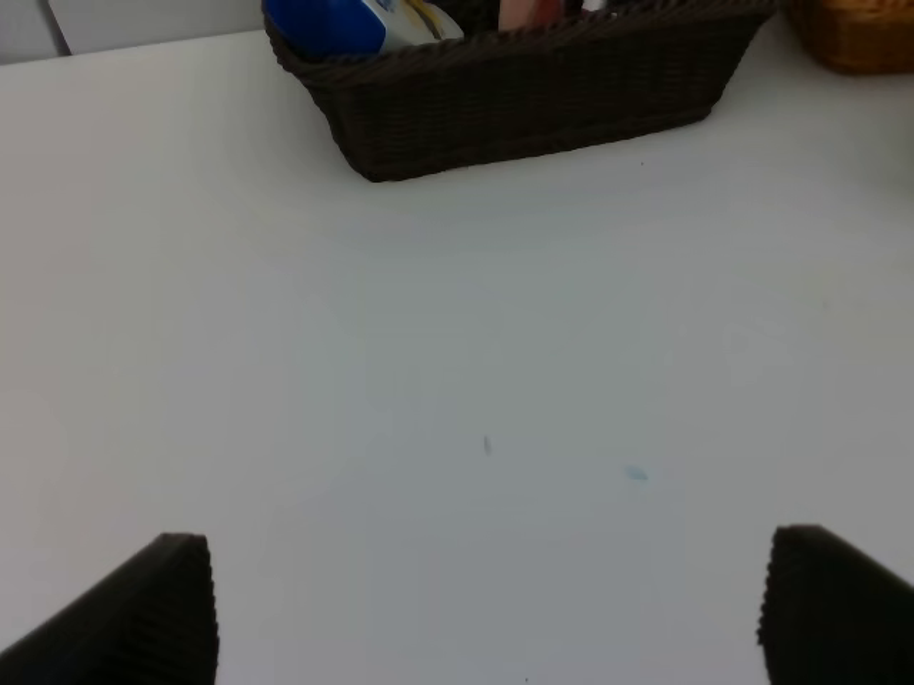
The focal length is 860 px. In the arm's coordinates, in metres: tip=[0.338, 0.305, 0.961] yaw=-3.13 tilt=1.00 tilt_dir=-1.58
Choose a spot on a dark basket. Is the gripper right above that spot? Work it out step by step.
Dark basket: pixel (529, 100)
Going straight down, the gripper lands: below the picture
Error right in the picture ~ 0.043 m
Error up in the picture ~ 0.352 m
Picture right, in the arm's axes = (cos(yaw), sin(yaw)) = (cos(-3.13), sin(-3.13)) = (-1.000, -0.012)
Picture up, in the arm's axes = (-sin(yaw), cos(yaw)) = (0.012, -1.000)
Move = error right * picture right + error up * picture up = 0.043 * (-1.000, -0.012) + 0.352 * (0.012, -1.000) = (-0.039, -0.353) m
New position = tip + move = (0.338, 0.305) + (-0.039, -0.353) = (0.299, -0.048) m
Length of the move = sqrt((-0.039)**2 + (-0.353)**2) = 0.355 m
Lined up (within 0.02 m)? 0.355 >= 0.02, so no
